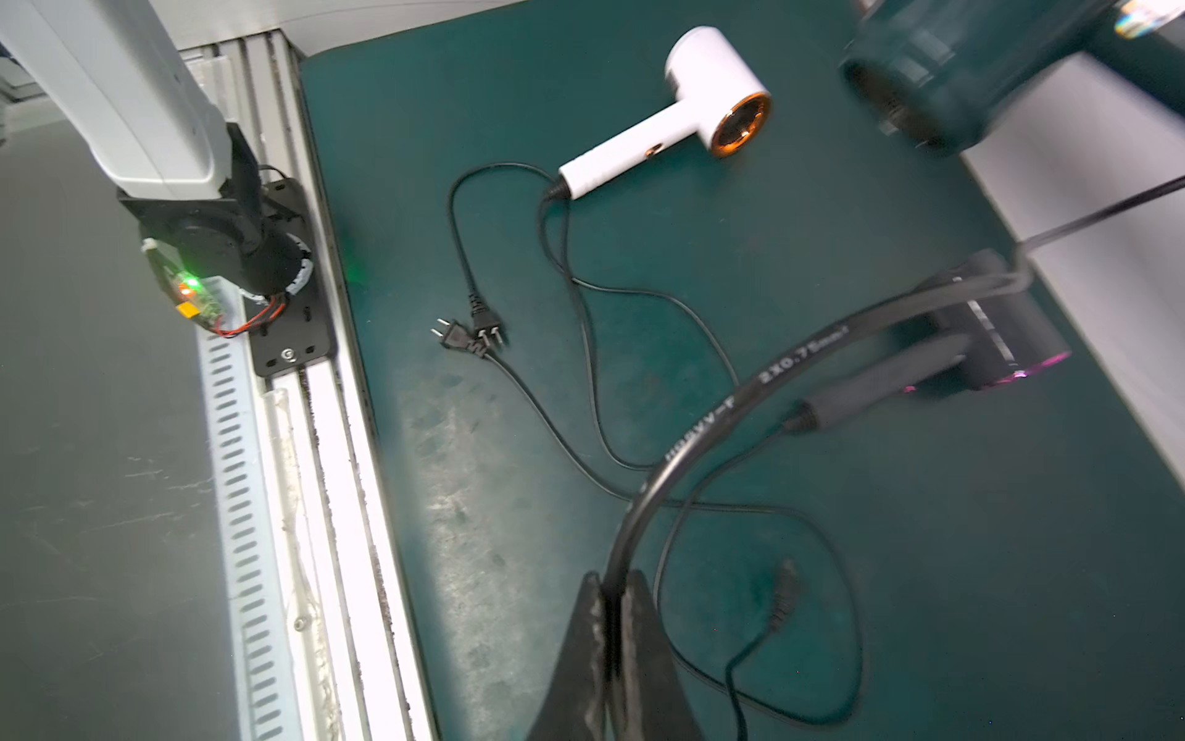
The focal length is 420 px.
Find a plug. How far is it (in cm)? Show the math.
Pixel: (487, 322)
Opposite edges: (480, 296), (492, 346)
Apparent size = √((492 - 480)² + (346 - 296)²) = 51 px
True size ≈ 5.0 cm
Depth = focal length · true size / apparent size = 420 · 5.0 / 51 = 41.2 cm
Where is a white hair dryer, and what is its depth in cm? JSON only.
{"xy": [722, 96], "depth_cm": 43.6}
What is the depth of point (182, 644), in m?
0.334
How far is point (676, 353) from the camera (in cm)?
42.5
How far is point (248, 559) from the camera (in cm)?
35.3
